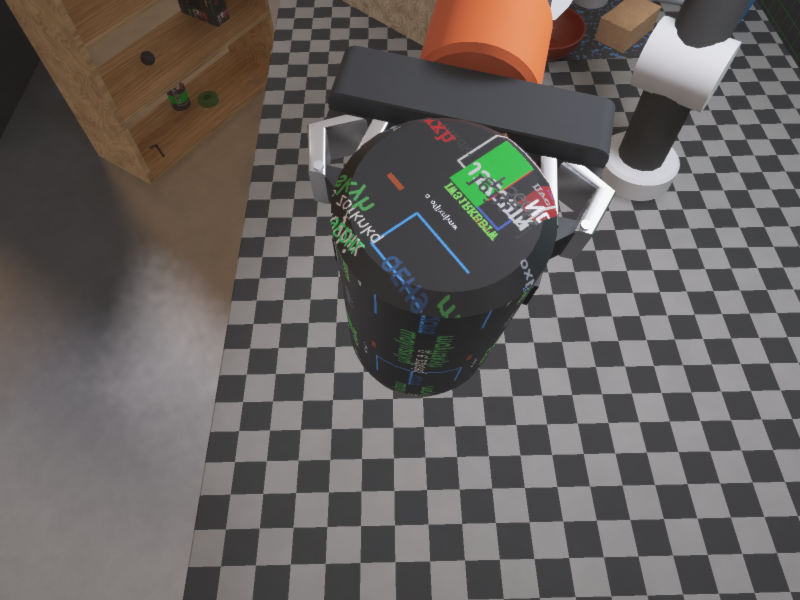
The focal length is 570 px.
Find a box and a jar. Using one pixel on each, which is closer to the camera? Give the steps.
Box: pixel (627, 24), depth ≈ 85.4 cm
Jar: pixel (437, 248), depth ≈ 17.2 cm
Depths: 17.2 < 85.4
Closer to the camera: jar
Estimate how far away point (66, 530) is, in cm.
130.4
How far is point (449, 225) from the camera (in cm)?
17.5
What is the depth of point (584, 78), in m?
0.847
